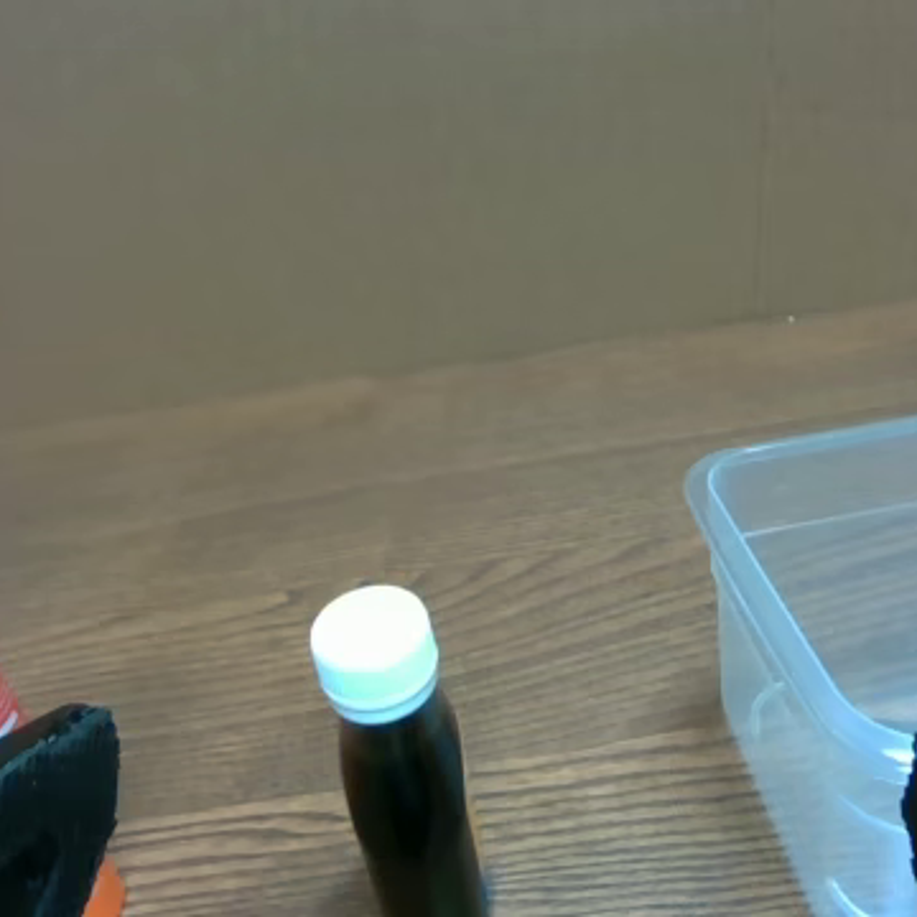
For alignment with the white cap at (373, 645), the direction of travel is left.
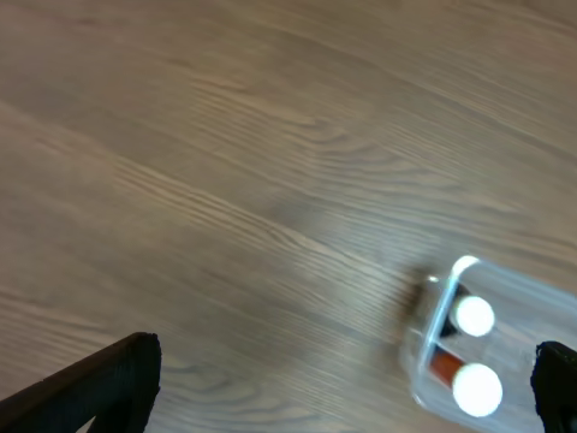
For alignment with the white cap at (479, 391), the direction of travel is right.
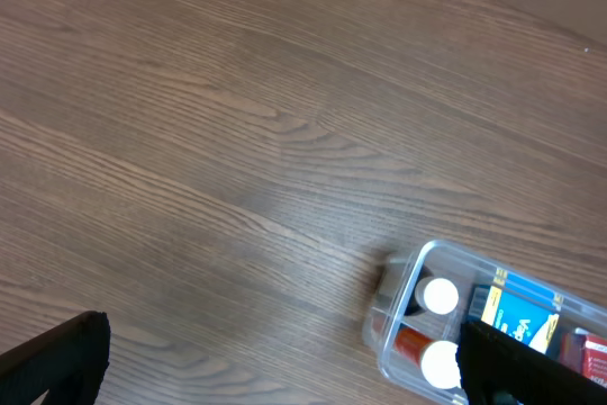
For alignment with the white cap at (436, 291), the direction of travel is right.
